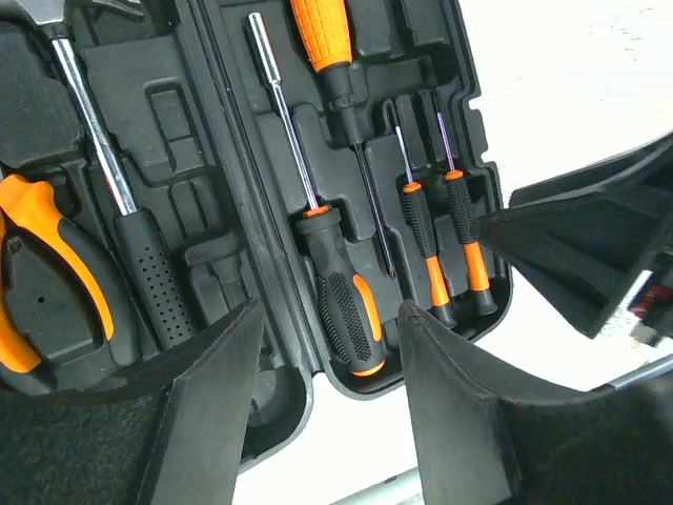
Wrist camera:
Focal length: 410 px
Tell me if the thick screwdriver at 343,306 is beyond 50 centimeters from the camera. no
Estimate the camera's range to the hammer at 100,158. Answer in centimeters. 18.0 centimeters
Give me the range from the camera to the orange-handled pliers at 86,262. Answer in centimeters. 17.6 centimeters
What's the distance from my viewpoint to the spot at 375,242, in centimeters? 24.3 centimeters
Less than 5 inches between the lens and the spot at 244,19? no
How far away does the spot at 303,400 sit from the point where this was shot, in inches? 8.6 inches
